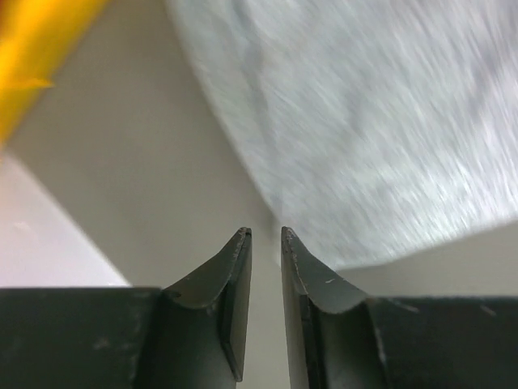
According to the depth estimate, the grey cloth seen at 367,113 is 0.192 m from the camera.
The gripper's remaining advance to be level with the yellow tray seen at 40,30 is 0.114 m.
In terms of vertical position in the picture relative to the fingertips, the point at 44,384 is further down.
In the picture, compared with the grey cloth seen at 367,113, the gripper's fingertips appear lower.
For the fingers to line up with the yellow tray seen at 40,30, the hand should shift 0.136 m to the left.
